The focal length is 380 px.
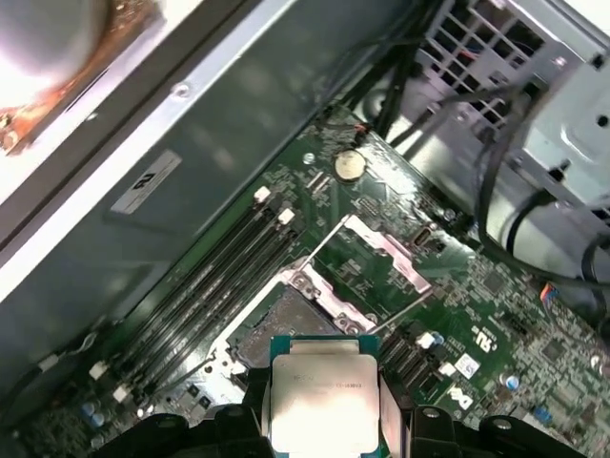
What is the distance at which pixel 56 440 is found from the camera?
241 mm

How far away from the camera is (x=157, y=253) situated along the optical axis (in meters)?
0.213

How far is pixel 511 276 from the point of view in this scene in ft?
0.820

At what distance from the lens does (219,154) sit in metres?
0.177

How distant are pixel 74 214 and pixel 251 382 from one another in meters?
0.082

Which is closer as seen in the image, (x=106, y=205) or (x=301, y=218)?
(x=106, y=205)

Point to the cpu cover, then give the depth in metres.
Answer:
(404, 264), 0.250 metres

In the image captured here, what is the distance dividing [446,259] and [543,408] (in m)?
0.115

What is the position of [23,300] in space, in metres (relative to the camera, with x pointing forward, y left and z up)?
(0.133, 0.099, -0.024)

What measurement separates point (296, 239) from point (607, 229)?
0.216 meters

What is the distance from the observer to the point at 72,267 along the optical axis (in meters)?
0.144

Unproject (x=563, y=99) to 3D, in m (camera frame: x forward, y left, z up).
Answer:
(0.175, -0.122, 0.062)

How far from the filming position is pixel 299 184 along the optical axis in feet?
0.833

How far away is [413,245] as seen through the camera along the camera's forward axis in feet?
0.822

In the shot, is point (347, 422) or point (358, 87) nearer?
point (347, 422)

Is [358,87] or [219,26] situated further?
[358,87]

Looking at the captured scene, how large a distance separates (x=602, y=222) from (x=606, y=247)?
0.069 ft

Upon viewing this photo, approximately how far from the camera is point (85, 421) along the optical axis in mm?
241
